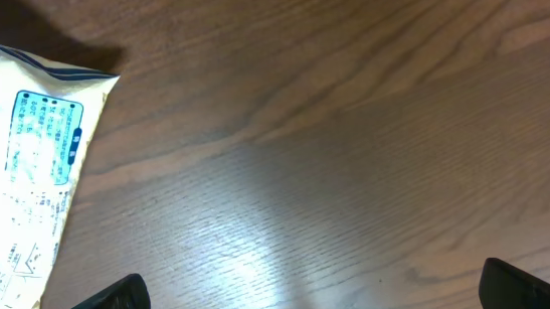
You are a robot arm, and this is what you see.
Question: How far must the end effector move forward until its tips are level with the white bag at x=30, y=186? (Unit: centimetres) Use a full sentence.
Answer: The axial distance from the jaws to the white bag at x=30, y=186 is 11.7 cm.

Question: The white bag at x=30, y=186, left or right of the fingertips, and how much? (Unit: centimetres) Use a full sentence.
Answer: The lateral move that lines the hand up with the white bag at x=30, y=186 is 18.0 cm left.

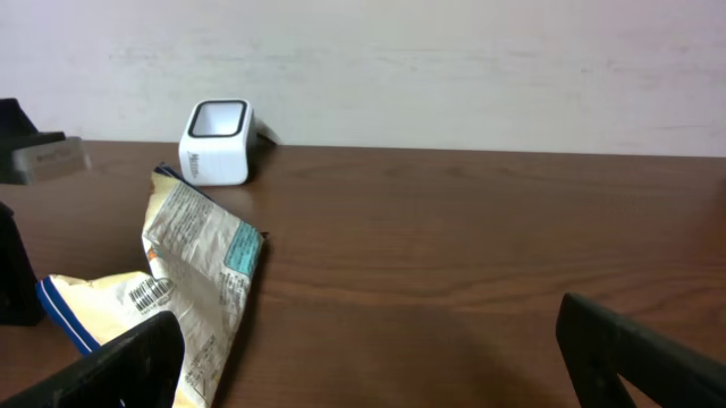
Question: How far must the end effector move forward until its tips are level with the barcode at x=143, y=294? (Unit: centimetres) Use a full sentence.
Answer: The axial distance from the jaws to the barcode at x=143, y=294 is 9.6 cm.

Question: The barcode at x=143, y=294, left or right of the fingertips, and how much? (Unit: centimetres) Use a full sentence.
Answer: The lateral move that lines the hand up with the barcode at x=143, y=294 is 12.4 cm left.

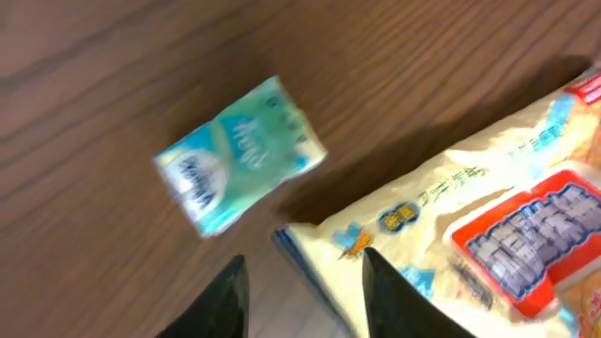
Question: How far must the end effector move forward until its tips are level with the yellow snack bag at x=488, y=216? (Unit: centimetres) Use a full sentence.
Answer: The axial distance from the jaws to the yellow snack bag at x=488, y=216 is 5.7 cm.

Question: The small teal tissue pack at x=239, y=155, left or right of the fingertips, and how much? (Unit: centimetres) Use a full sentence.
Answer: The lateral move that lines the hand up with the small teal tissue pack at x=239, y=155 is 2.9 cm left.

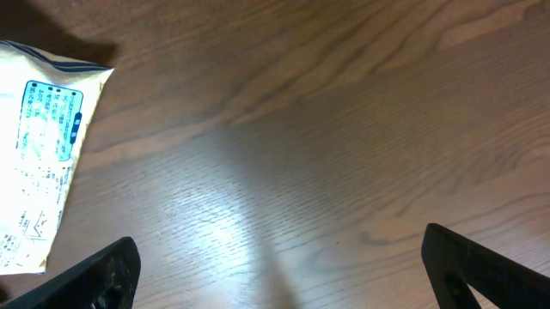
Question: How far must the end effector move forward until its tips are level with the snack bag at x=38, y=162? (Unit: centimetres) Use a full sentence.
Answer: The axial distance from the jaws to the snack bag at x=38, y=162 is 11.7 cm.

Question: The snack bag at x=38, y=162, left or right of the fingertips, and how much? (Unit: centimetres) Use a full sentence.
Answer: The lateral move that lines the hand up with the snack bag at x=38, y=162 is 18.0 cm left.

